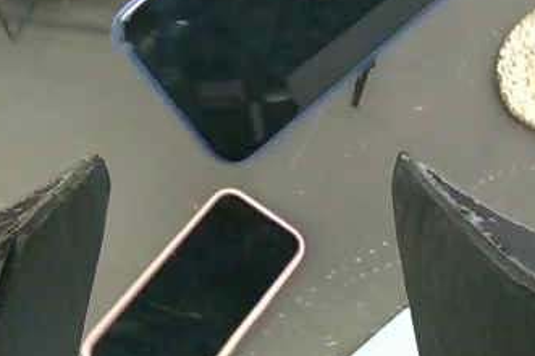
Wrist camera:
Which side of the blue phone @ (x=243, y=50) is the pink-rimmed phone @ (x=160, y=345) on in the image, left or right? left
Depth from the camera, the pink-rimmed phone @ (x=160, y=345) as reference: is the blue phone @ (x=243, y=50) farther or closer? closer
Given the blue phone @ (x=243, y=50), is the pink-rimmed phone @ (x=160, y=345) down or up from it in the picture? down
